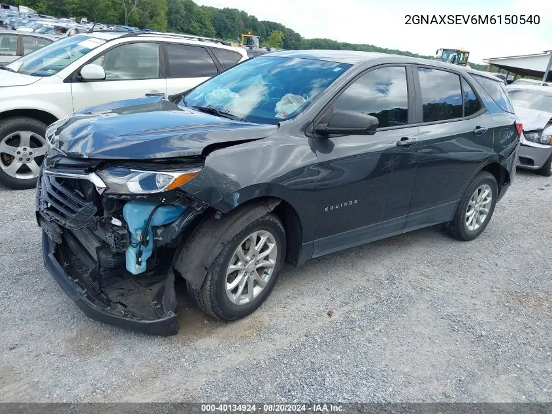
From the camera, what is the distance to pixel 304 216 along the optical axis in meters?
3.28

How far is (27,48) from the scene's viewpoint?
1038 centimetres

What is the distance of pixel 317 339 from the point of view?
313cm

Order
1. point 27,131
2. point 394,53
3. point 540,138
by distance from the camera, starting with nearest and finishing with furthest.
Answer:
1. point 394,53
2. point 27,131
3. point 540,138

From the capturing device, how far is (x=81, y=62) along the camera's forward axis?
5.55 metres

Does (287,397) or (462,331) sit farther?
(462,331)

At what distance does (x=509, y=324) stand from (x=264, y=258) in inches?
80.4

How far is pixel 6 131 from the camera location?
5.05m

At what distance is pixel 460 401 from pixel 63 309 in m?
2.65

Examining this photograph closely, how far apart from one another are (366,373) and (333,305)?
784 mm

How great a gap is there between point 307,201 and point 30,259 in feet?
7.76

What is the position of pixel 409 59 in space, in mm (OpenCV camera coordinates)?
(1205, -1329, 4094)

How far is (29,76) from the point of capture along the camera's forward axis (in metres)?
5.39

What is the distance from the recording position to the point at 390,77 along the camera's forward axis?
12.6 ft

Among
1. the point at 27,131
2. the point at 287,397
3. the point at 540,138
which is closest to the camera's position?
the point at 287,397

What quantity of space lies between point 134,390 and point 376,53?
337cm

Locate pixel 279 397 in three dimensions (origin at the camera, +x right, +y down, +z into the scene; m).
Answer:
(0.02, 1.08, 2.57)

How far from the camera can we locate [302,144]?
3174 millimetres

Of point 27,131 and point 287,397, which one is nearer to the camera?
point 287,397

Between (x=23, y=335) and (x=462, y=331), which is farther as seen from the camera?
(x=462, y=331)

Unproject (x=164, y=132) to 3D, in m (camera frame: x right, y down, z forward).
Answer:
(-0.69, -0.46, 2.80)

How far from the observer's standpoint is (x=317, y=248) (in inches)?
138

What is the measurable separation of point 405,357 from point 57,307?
242 centimetres
